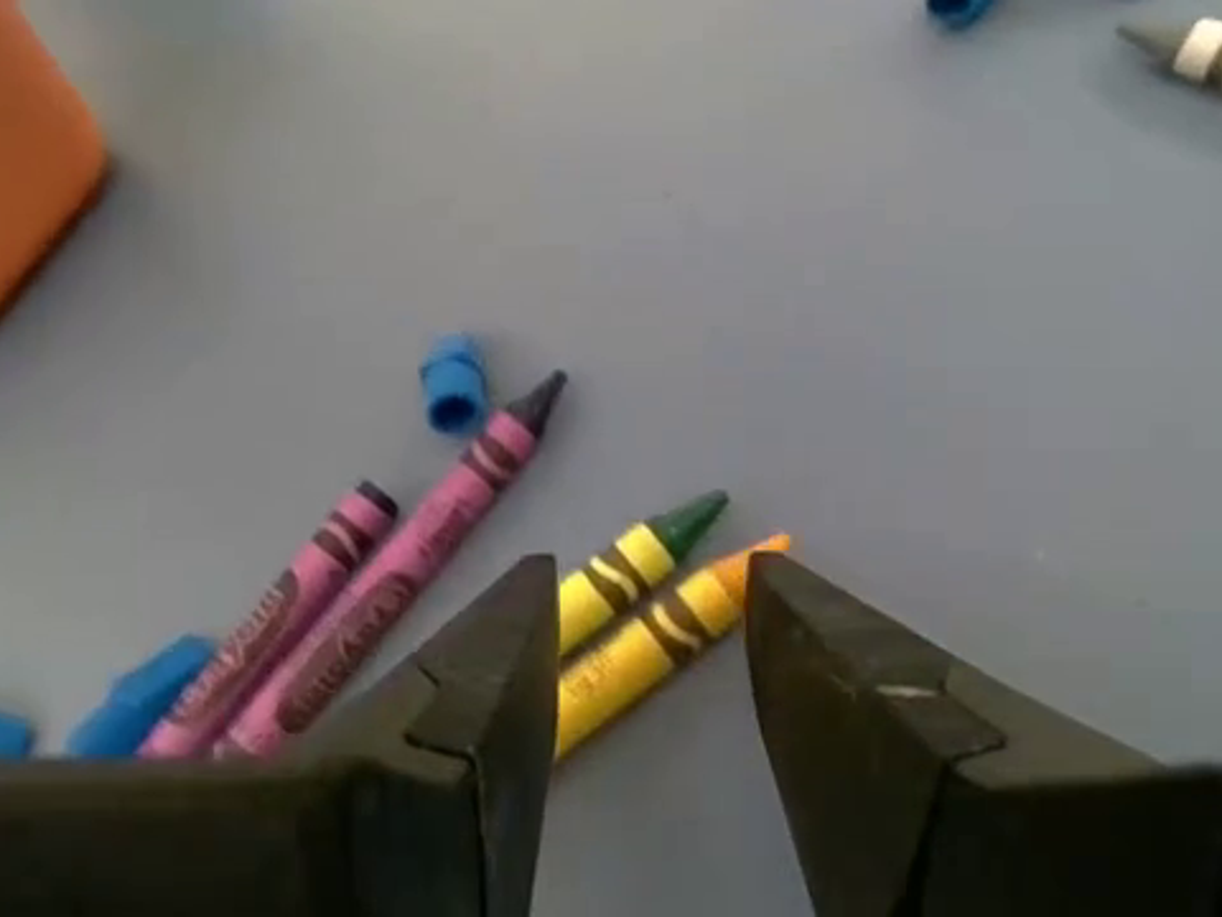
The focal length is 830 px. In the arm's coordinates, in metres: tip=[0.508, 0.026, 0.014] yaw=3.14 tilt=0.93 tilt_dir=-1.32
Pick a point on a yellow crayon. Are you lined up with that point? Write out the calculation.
Yellow crayon: at (686, 622)
Going straight down, the gripper lands at: (681, 621)
Error right in the picture ≈ 0.000 m
Error up in the picture ≈ 0.000 m
Picture right, in the arm's axes = (cos(yaw), sin(yaw)) = (cos(3.14), sin(3.14)) = (-1.000, 0.002)
Picture up, in the arm's axes = (-sin(yaw), cos(yaw)) = (-0.002, -1.000)
Move = error right * picture right + error up * picture up = 0.000 * (-1.000, 0.002) + 0.000 * (-0.002, -1.000) = (0.000, 0.000) m
New position = tip + move = (0.508, 0.026) + (0.000, 0.000) = (0.508, 0.026) m
Length of the move = sqrt(0.000^2 + 0.000^2) = 0.000 m
Lined up (within 0.02 m)? 0.000 < 0.02, so yes
